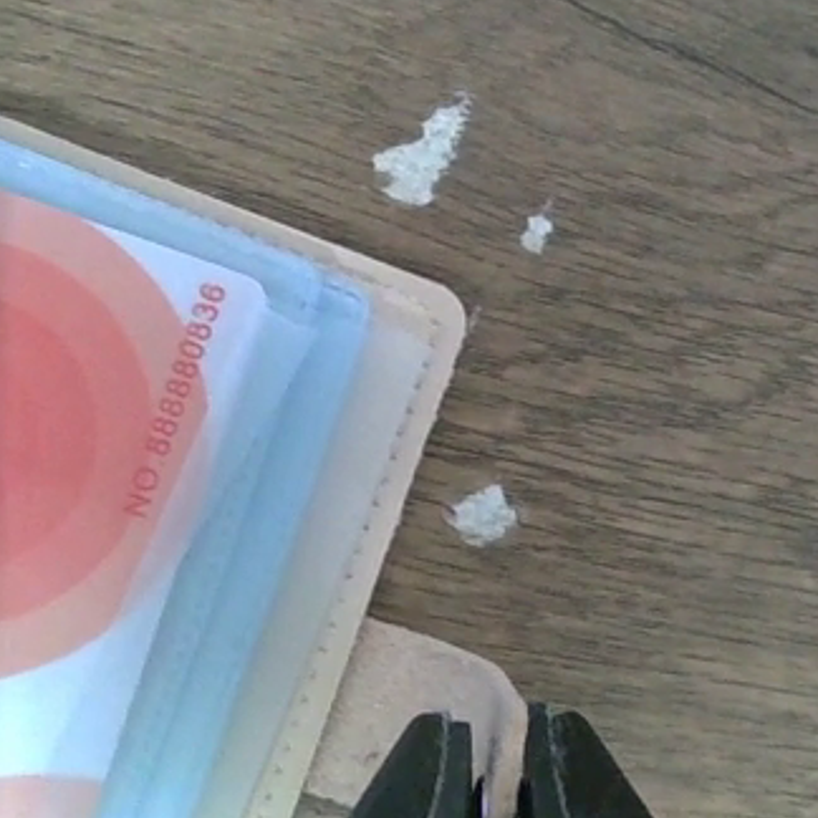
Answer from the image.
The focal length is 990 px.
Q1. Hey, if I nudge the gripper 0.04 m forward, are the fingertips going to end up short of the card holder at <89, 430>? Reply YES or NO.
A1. NO

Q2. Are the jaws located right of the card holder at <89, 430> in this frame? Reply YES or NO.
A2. YES

